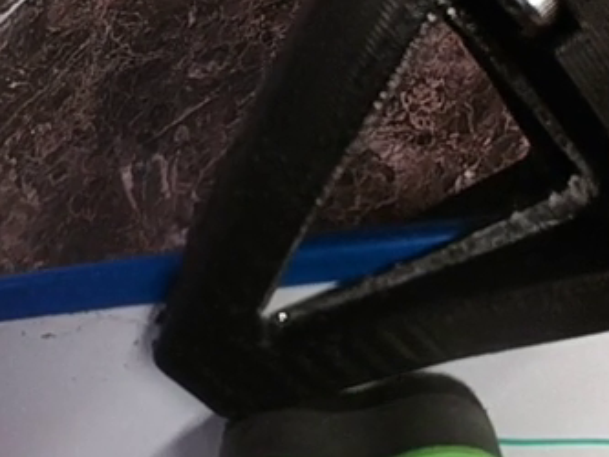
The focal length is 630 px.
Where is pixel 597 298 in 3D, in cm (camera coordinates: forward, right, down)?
(6.6, 3.3, 0.8)

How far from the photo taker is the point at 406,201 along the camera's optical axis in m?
0.264

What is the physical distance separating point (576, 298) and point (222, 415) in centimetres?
5.0

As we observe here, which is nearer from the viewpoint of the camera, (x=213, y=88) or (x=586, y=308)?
(x=586, y=308)

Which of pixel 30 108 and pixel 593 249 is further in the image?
pixel 30 108

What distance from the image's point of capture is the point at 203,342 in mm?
79

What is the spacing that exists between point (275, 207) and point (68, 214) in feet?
0.763

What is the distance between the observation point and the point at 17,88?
309 mm

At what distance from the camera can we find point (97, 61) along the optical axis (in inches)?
12.19

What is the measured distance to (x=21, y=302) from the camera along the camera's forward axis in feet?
0.280

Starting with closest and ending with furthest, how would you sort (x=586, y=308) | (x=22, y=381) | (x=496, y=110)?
(x=586, y=308) → (x=22, y=381) → (x=496, y=110)

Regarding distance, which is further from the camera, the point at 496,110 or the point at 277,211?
the point at 496,110

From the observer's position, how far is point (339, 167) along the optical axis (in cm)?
6.5

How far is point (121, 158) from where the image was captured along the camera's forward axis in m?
0.284

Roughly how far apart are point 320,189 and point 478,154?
220 millimetres

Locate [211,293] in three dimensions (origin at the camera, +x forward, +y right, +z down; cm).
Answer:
(7.5, -1.1, 0.8)

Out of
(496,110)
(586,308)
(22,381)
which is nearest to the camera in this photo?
(586,308)

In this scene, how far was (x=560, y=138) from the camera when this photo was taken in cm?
7.1

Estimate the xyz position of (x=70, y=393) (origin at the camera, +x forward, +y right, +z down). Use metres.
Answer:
(0.090, -0.036, 0.025)

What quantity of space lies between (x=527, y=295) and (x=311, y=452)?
0.032 meters

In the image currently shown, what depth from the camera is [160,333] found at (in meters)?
0.080

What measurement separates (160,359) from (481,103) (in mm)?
237
